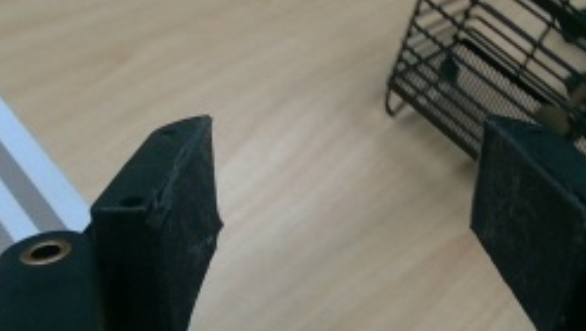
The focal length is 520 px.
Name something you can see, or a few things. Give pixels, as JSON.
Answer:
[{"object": "wire basket", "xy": [575, 32]}]

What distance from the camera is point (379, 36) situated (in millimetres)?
395

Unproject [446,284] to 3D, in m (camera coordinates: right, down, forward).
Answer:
(0.082, 0.064, 0.272)

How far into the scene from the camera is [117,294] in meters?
0.08

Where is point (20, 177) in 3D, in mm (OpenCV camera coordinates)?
(-143, 6, 277)

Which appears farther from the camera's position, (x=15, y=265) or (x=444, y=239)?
(x=444, y=239)

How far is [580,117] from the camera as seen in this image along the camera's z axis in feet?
0.83

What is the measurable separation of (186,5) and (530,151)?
0.34 metres

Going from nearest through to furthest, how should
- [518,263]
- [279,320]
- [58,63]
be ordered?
[518,263] → [279,320] → [58,63]

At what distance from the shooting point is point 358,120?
0.34m

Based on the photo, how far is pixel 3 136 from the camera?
0.956 ft

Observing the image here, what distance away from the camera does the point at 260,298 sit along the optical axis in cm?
25.3

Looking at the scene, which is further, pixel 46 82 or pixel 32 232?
pixel 46 82

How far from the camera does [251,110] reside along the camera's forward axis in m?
0.33

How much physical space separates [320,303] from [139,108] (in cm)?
16.1

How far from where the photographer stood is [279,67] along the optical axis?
0.36m

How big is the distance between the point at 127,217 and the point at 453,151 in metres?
0.29

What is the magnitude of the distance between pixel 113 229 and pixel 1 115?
10.57 inches
